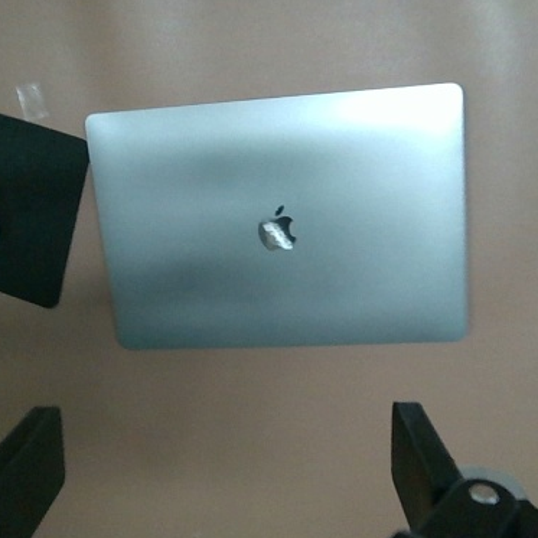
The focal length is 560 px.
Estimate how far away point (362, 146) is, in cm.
44.3
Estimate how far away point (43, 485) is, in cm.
13.7
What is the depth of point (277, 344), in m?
0.487
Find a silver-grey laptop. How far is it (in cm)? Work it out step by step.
Location: (297, 219)
Endpoints: (101, 224), (465, 211)
Size in pixels = sqrt((465 - 101)^2 + (224 - 211)^2) = 364 px
Physical size ≈ 30.2 cm
Depth = focal length * physical size / size in pixels = 560 * 30.2 / 364 = 46.5 cm
